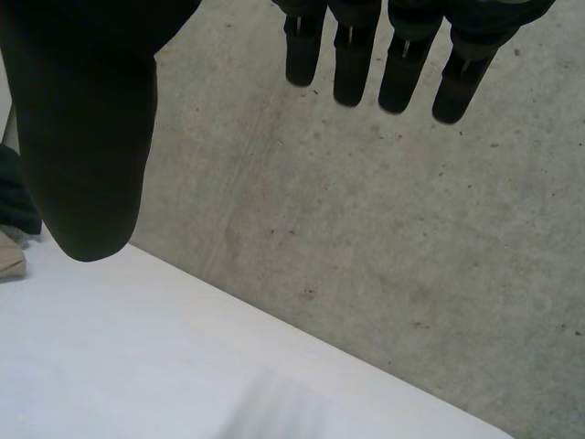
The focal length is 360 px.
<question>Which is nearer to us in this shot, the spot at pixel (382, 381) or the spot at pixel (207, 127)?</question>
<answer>the spot at pixel (382, 381)</answer>
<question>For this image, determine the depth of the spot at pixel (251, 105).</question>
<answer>around 0.694 m</answer>
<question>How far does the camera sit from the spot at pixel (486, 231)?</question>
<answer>around 0.612 m</answer>
